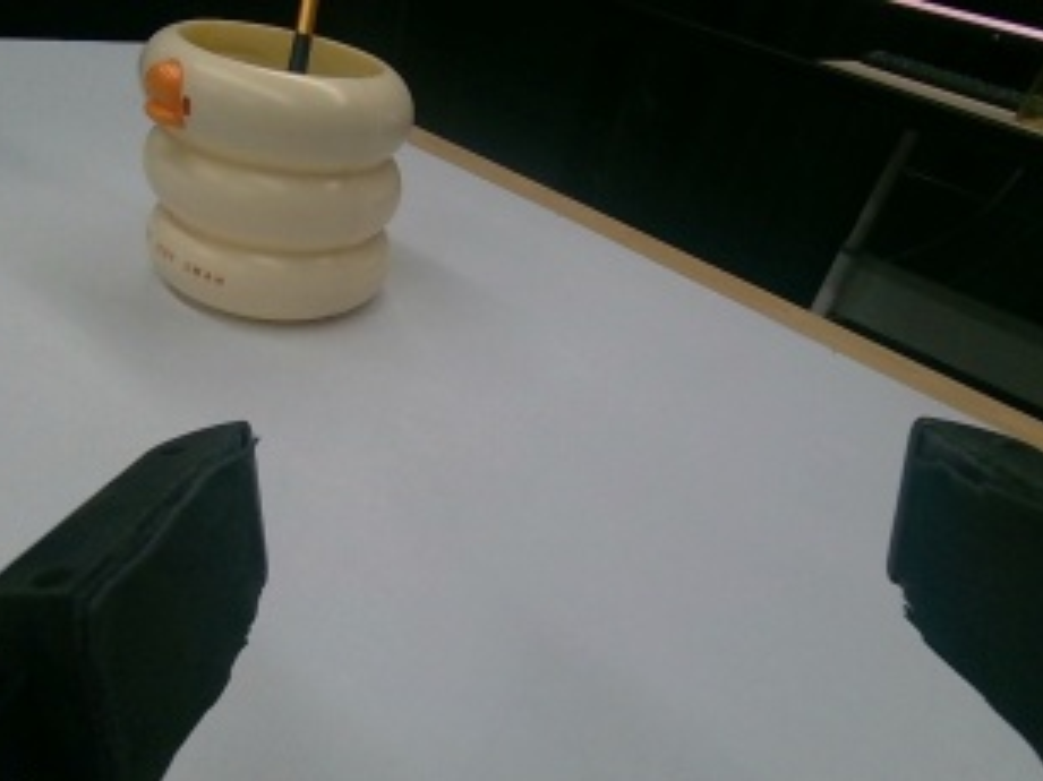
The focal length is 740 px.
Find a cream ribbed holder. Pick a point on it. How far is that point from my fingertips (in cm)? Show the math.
Where the fingertips would meet: at (570, 450), depth ≈ 11.2 cm
Cream ribbed holder: at (270, 168), depth ≈ 27.2 cm
Ahead = object depth - fingertip depth = 27.2 - 11.2 = 16.0 cm
Right of the fingertips ≈ -9.8 cm
Down from the fingertips ≈ -9.5 cm
Straight-line distance = sqrt(ahead^2 + right^2 + down^2) = sqrt(16.0^2 + (-9.8)^2 + (-9.5)^2) = 21.0 cm
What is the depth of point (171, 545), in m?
0.070
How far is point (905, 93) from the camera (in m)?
1.054
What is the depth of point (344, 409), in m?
0.276
